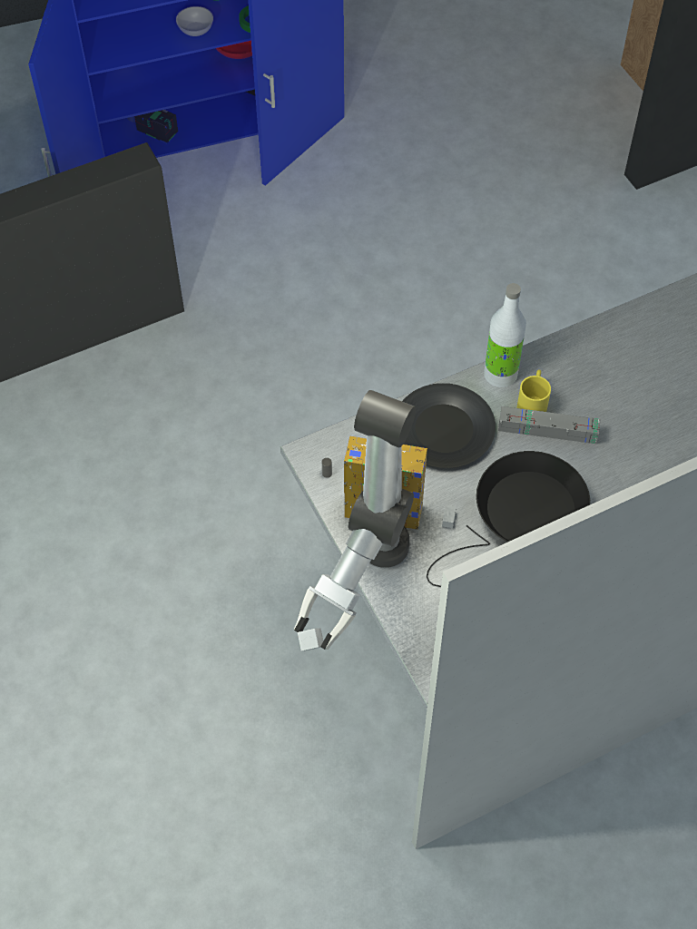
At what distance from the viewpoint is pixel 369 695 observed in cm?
368.5

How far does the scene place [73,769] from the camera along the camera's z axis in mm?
3581

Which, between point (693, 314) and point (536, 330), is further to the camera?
point (536, 330)

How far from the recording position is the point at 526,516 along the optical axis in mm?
3029

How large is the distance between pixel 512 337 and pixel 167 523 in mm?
1313

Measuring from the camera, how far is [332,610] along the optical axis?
381.5 centimetres

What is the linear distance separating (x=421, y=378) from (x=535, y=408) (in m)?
1.116

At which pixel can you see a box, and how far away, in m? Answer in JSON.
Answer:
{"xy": [549, 425], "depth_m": 3.107}

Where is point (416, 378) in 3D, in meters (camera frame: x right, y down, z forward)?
(0.199, -0.252, 4.217)

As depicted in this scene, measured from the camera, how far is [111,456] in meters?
4.074

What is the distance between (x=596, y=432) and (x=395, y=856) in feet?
3.812

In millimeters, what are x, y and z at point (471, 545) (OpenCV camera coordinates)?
(257, 170, 2994)

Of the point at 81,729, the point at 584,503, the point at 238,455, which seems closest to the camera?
the point at 584,503

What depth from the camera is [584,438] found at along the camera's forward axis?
3.121 metres

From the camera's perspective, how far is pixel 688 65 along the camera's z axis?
4217 mm

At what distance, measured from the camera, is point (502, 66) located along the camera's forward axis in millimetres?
4916

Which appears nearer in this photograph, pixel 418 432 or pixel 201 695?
pixel 418 432

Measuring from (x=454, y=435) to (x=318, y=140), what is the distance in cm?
191.0
